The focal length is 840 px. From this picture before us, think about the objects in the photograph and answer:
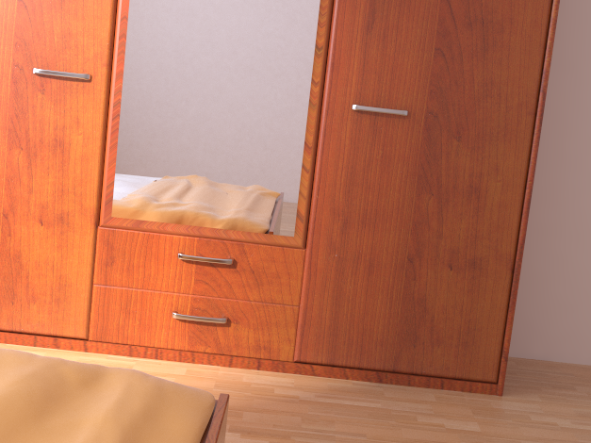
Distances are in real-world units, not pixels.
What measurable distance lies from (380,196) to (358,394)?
64 centimetres

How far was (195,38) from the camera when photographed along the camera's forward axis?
2643 millimetres

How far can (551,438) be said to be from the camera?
2.49m

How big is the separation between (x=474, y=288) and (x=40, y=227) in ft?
4.72

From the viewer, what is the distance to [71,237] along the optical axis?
276cm

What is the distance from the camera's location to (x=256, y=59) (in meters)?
2.65

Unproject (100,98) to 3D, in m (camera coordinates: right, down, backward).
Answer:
(-0.62, -0.39, -2.68)

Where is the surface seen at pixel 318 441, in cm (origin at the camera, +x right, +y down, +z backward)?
(6, 60, -230)

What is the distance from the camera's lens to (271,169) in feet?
8.87

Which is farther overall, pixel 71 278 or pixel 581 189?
pixel 581 189

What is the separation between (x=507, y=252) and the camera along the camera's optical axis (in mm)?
2735

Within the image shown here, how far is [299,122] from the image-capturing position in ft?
8.78

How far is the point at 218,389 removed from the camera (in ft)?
8.54

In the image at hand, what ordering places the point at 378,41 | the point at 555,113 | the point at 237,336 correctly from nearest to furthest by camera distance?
1. the point at 378,41
2. the point at 237,336
3. the point at 555,113

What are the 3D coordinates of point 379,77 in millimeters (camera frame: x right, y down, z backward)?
(269, -460, -2654)

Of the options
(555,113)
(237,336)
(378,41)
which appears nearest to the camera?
(378,41)

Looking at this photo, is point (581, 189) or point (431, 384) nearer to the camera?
point (431, 384)

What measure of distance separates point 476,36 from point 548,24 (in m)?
0.23

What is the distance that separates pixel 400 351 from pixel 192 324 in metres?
0.70

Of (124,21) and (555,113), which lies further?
(555,113)

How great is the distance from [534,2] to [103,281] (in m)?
1.66

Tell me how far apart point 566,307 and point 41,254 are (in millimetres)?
1954

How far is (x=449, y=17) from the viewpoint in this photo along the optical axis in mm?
2619
